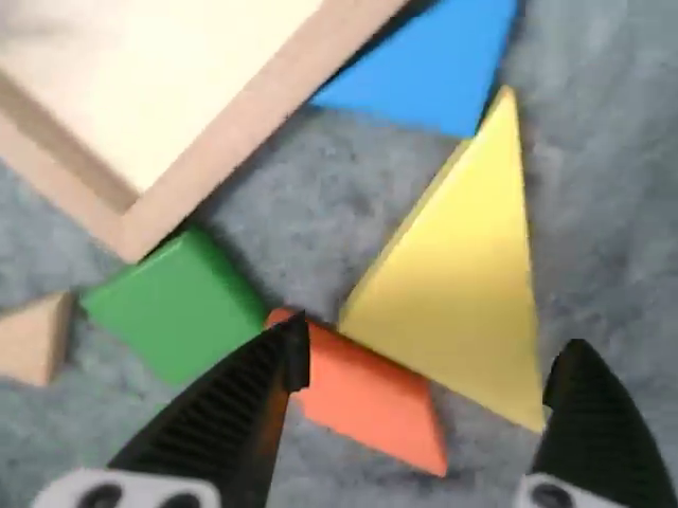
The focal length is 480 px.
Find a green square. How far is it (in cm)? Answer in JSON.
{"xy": [182, 307], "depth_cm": 13.0}
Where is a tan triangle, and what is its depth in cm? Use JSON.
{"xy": [34, 330], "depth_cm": 13.9}
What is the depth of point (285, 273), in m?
0.135
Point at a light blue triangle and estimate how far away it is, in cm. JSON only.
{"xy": [427, 78], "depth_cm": 9.9}
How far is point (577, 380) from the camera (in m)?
0.100
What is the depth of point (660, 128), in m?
0.107
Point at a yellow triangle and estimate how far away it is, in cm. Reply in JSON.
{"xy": [443, 302], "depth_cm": 12.7}
